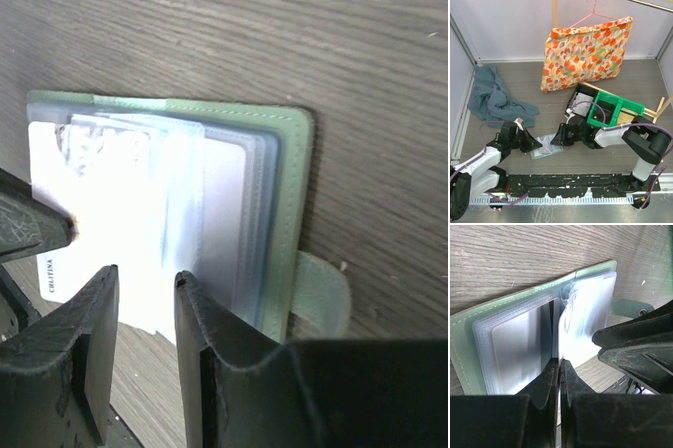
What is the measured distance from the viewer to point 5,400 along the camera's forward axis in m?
0.04

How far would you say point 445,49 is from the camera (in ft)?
0.32

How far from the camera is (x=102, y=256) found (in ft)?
0.57

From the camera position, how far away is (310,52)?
11.4 centimetres

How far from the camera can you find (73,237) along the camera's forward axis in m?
0.17

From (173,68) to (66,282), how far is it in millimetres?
111

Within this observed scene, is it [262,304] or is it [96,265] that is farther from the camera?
[96,265]

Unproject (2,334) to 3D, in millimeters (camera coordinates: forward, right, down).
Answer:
(335, -200, 101)

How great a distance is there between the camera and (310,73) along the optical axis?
11.5 centimetres

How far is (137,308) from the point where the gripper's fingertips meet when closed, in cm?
3.5

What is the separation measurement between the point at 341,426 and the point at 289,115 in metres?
0.10

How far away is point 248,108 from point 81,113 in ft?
0.26

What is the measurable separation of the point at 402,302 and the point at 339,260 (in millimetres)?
19

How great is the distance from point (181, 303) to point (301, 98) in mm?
67

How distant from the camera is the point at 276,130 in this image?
0.12 metres

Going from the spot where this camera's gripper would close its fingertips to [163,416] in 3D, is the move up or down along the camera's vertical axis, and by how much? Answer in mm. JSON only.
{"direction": "down", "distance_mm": 81}

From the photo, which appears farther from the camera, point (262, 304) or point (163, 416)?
point (163, 416)

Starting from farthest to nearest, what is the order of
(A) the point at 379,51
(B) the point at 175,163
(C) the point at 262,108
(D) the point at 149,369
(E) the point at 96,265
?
(D) the point at 149,369, (E) the point at 96,265, (B) the point at 175,163, (C) the point at 262,108, (A) the point at 379,51

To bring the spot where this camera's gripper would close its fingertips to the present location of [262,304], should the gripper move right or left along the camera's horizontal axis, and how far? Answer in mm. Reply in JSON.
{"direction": "right", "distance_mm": 42}

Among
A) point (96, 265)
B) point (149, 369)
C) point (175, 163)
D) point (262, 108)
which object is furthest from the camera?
point (149, 369)

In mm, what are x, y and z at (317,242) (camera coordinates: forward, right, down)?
(127, 27, 6)

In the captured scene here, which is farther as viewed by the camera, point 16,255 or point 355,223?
point 16,255

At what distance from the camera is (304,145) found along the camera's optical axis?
4.65 inches

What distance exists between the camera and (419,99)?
10.2 cm

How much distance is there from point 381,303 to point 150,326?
3.80 inches

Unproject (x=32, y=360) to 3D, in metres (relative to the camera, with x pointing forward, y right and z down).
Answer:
(0.063, -0.032, 0.023)

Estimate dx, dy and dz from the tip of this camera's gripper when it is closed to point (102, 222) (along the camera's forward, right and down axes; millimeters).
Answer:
(21, -22, -21)
